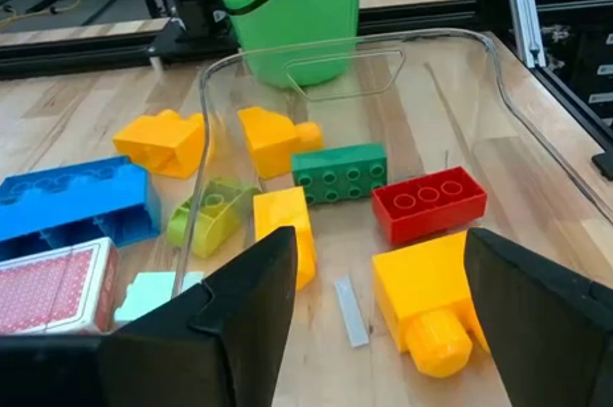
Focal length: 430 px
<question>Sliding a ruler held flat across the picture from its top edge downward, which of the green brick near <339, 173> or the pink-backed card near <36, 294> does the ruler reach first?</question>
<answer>the green brick</answer>
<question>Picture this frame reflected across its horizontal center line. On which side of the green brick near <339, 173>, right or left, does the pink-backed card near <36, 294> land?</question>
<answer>left</answer>
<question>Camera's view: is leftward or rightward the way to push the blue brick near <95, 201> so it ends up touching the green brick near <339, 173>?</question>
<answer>rightward</answer>
